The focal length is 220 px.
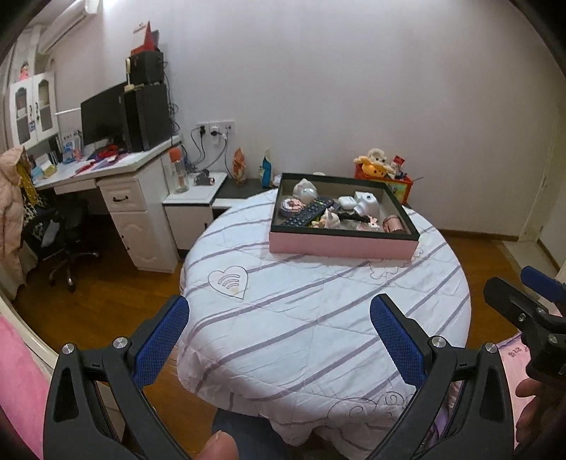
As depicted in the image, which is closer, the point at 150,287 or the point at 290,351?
the point at 290,351

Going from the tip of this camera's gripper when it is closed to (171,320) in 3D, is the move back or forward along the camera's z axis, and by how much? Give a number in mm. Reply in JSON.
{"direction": "back", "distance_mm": 44}

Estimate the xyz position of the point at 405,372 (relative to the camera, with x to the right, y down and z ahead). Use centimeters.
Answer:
(5.2, 5.7, 6.4)

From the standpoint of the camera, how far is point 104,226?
5.273 feet

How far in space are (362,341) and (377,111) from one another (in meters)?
1.307

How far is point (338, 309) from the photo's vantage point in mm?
292

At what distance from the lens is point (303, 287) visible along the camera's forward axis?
0.324 metres

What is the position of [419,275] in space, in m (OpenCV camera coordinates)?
(0.260, 0.078, 0.333)

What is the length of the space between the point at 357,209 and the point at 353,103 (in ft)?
3.193

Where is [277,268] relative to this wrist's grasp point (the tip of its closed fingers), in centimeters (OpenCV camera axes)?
(0.0, 2.3, 22.5)

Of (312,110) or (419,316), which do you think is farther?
(312,110)

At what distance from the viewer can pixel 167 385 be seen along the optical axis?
0.719m

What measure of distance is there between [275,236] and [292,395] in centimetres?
24.9

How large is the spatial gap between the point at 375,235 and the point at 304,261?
131mm

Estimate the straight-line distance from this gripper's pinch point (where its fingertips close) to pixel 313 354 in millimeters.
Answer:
163

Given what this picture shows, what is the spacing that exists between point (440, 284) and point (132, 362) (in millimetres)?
439

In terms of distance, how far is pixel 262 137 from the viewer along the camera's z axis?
1.238 m

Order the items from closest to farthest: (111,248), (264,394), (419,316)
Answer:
(264,394), (419,316), (111,248)

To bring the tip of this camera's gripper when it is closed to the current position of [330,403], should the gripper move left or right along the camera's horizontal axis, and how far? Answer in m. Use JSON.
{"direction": "right", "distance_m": 0.061}

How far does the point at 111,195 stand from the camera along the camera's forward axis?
87.9cm

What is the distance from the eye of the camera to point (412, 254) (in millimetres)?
361

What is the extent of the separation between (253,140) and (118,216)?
910 millimetres

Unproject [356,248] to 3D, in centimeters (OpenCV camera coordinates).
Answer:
(13.8, 2.8, 36.6)

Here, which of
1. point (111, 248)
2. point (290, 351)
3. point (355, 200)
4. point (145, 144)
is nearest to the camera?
point (290, 351)

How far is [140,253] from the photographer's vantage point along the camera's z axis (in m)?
1.139

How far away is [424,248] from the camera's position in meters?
0.393

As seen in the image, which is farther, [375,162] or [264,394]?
[375,162]
